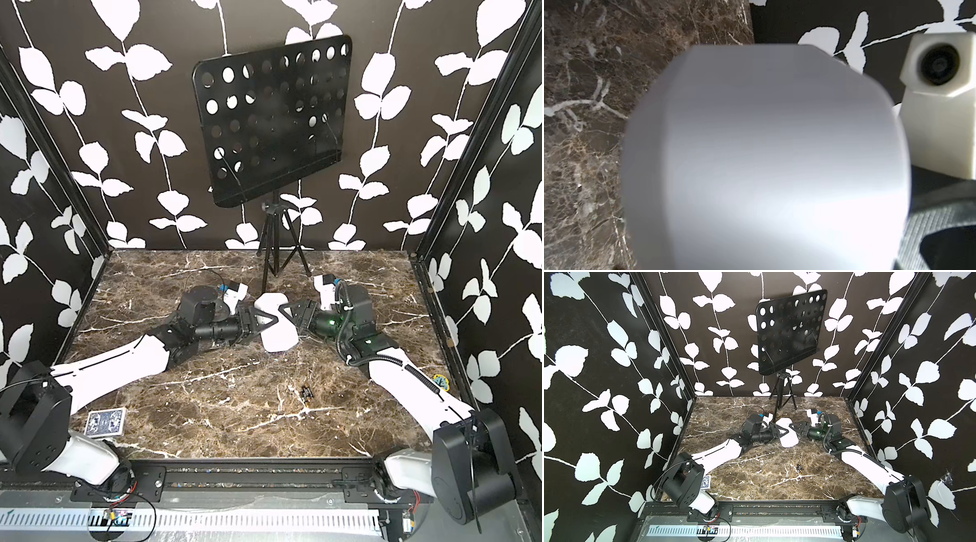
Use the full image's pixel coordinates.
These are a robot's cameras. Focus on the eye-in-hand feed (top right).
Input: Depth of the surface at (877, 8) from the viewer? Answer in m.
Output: approximately 0.574 meters
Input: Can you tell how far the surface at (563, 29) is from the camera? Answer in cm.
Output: approximately 24.1 centimeters
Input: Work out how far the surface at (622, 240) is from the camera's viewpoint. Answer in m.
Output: approximately 0.274 meters
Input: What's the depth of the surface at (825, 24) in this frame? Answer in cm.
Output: approximately 62.1 centimeters
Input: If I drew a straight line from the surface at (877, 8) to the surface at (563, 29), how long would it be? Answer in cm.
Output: approximately 55.2 centimeters
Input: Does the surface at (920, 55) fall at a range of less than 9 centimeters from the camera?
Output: no
